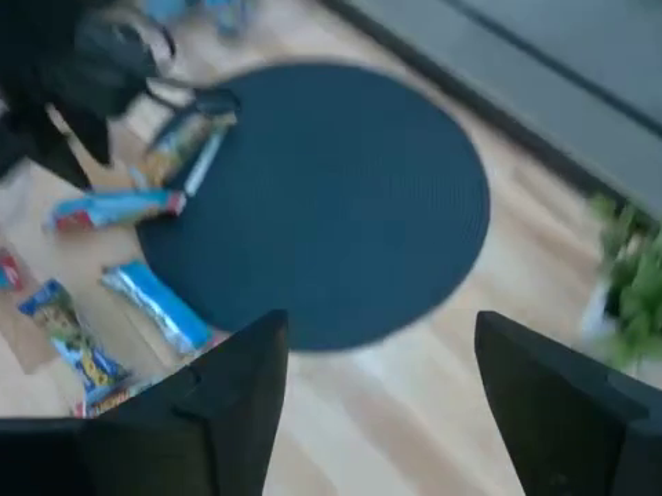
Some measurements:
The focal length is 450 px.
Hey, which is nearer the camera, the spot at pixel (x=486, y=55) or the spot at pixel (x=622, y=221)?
The spot at pixel (x=622, y=221) is in front.

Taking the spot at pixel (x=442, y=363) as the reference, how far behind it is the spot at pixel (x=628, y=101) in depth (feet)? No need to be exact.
I'd say 5 feet.

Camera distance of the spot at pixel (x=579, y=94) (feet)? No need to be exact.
6 feet.

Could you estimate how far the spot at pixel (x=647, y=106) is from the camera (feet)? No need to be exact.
Depth: 6 feet.

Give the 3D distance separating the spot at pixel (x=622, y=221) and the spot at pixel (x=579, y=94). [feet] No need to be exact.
That's roughly 6 feet.

